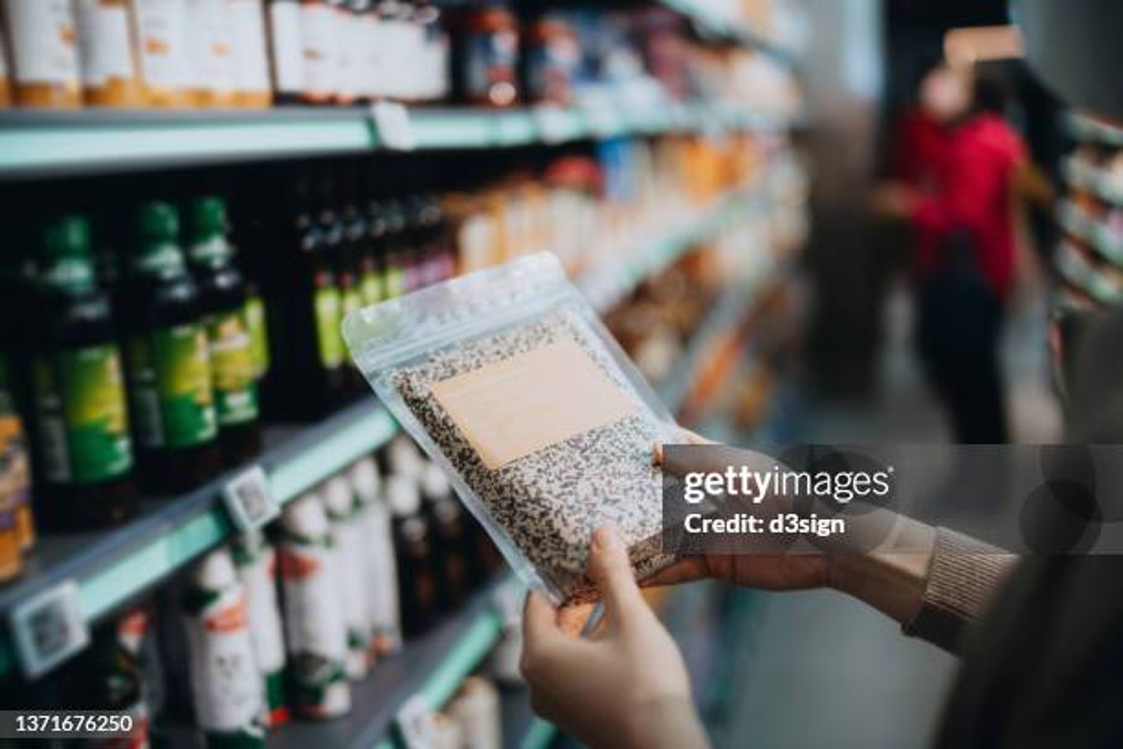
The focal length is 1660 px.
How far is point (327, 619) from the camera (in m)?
1.438
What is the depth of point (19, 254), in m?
1.120
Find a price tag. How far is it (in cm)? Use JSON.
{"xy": [48, 628], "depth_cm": 101.3}
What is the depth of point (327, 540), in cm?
143.9
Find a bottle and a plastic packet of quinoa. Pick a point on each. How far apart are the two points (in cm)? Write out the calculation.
Bottle: at (77, 388), depth ≈ 113.1 cm
Plastic packet of quinoa: at (523, 415), depth ≈ 112.8 cm
Difference in the image plane ≈ 30.4 cm
Depth difference = 113.1 - 112.8 = 0.3 cm
Straight-line distance = sqrt(difference in the image plane^2 + depth difference^2) = sqrt(30.4^2 + 0.3^2) = 30.4 cm
